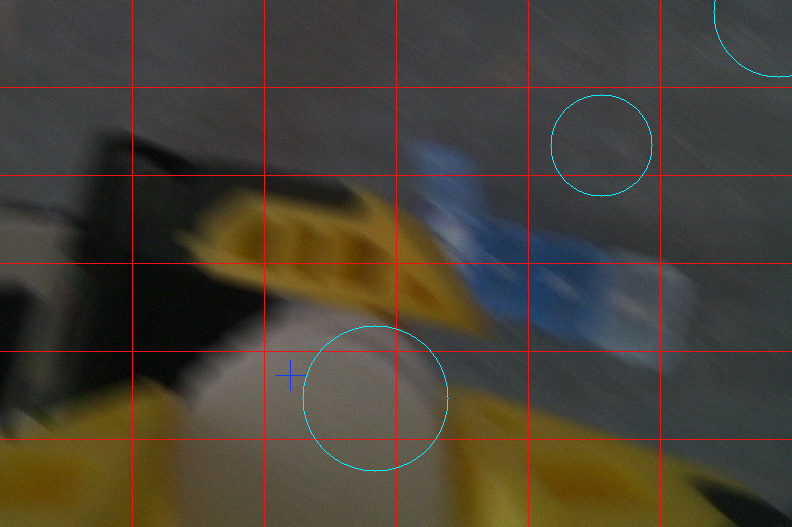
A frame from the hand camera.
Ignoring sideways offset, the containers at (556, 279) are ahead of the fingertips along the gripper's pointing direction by 14.5 centimeters.
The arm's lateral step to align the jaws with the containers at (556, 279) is 10.5 centimeters right.
